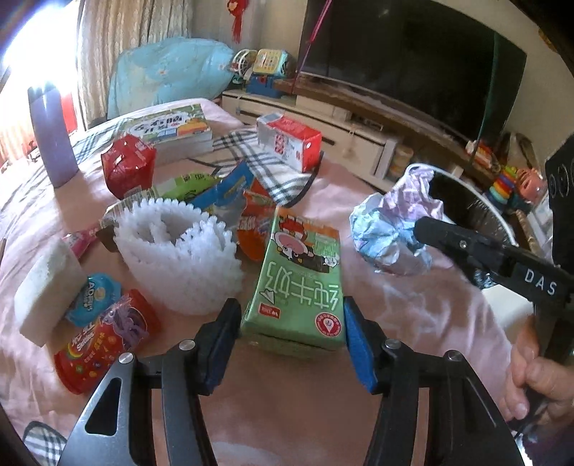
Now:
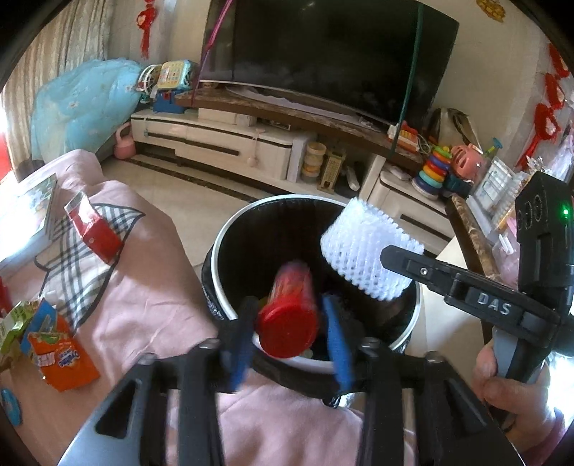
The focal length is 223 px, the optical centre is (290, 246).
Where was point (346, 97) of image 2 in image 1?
[433, 109]
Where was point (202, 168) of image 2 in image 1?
hidden
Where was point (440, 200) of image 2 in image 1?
[505, 216]
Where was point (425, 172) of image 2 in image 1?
[495, 188]
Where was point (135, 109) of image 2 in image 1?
[227, 87]
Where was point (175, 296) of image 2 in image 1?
hidden
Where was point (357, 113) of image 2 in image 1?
[440, 125]
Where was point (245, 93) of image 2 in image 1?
[341, 89]
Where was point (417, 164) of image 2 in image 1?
[489, 180]
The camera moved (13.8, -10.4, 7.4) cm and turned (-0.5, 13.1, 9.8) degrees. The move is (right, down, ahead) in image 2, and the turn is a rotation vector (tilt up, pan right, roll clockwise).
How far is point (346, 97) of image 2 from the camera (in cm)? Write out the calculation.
Same point in image 1: (433, 109)
Lens distortion: too large to triangulate
Depth by eye ≈ 83.2 cm
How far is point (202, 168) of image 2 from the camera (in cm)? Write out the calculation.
Same point in image 1: hidden, so can't triangulate
Depth by eye ≈ 113.6 cm
